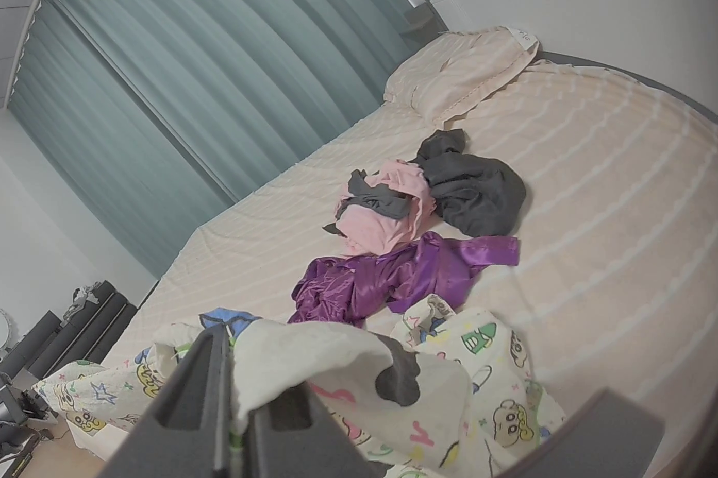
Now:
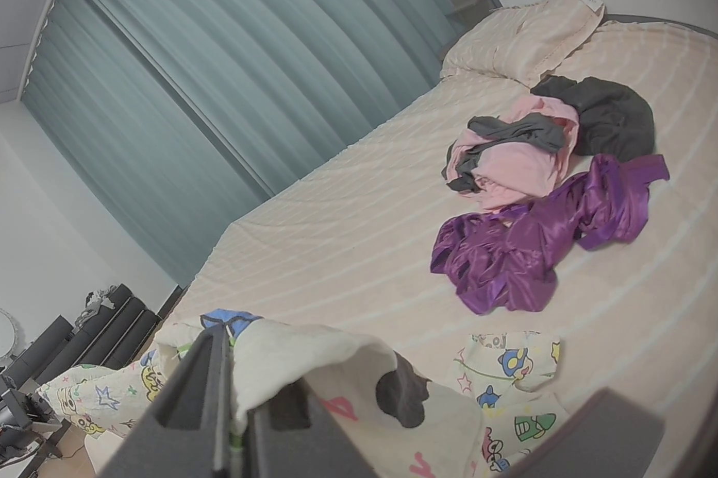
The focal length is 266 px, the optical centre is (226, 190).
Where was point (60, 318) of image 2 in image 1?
[49, 312]
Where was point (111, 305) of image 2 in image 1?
[96, 300]
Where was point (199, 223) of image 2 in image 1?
[173, 225]
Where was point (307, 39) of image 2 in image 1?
[263, 61]
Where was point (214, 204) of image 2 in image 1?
[185, 208]
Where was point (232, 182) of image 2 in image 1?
[200, 189]
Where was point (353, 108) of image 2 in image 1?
[306, 125]
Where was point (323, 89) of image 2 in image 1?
[278, 107]
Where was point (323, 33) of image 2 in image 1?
[277, 55]
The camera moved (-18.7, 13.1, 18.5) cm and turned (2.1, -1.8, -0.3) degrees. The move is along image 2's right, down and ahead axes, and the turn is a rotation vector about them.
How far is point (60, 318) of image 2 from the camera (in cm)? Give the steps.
In image 1: (49, 312)
Lens distortion: too large to triangulate
Estimated depth ≈ 189.0 cm
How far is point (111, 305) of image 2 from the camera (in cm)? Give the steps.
In image 1: (96, 300)
Lens distortion: too large to triangulate
Estimated depth ≈ 223.5 cm
